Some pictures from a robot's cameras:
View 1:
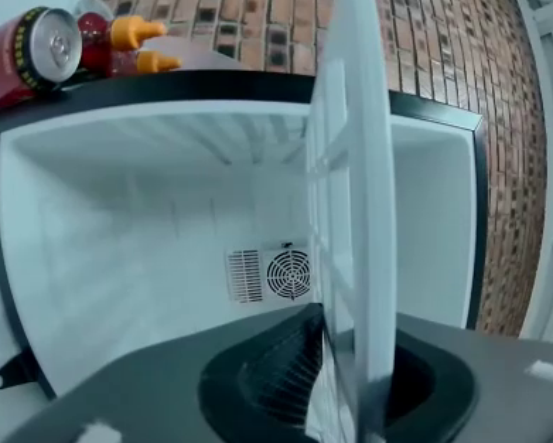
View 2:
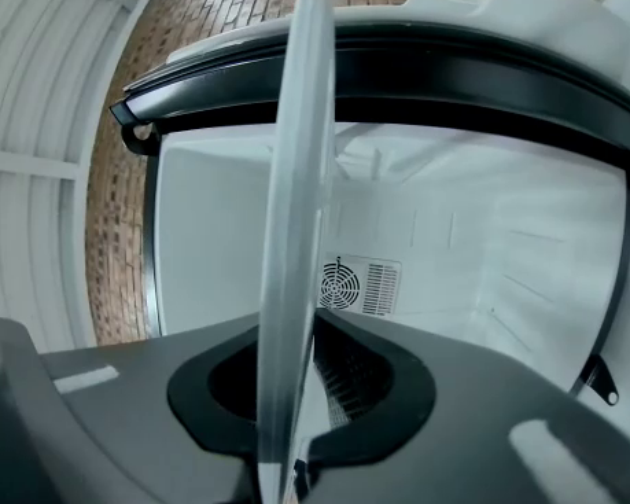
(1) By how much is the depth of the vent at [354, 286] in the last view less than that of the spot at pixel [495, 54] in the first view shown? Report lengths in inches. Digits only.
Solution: 3.1
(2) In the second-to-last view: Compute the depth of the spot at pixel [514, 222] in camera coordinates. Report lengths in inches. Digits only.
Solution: 22.3
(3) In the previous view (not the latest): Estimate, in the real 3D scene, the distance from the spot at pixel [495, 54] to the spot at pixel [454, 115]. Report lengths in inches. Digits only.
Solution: 39.7
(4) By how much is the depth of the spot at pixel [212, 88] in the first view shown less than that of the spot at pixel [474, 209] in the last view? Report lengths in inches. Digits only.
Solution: 6.3
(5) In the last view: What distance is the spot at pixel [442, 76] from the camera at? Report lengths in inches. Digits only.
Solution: 2.5
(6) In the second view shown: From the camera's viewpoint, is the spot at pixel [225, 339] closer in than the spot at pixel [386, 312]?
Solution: Yes
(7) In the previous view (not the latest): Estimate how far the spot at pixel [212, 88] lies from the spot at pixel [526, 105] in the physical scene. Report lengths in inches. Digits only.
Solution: 53.1
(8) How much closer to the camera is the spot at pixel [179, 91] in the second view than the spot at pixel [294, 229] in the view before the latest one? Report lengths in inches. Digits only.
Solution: 9.9
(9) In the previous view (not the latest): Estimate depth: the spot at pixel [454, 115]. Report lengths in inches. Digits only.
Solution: 5.1
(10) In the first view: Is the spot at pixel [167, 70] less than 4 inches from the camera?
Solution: No
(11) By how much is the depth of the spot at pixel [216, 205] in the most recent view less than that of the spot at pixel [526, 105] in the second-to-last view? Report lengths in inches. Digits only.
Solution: 10.2
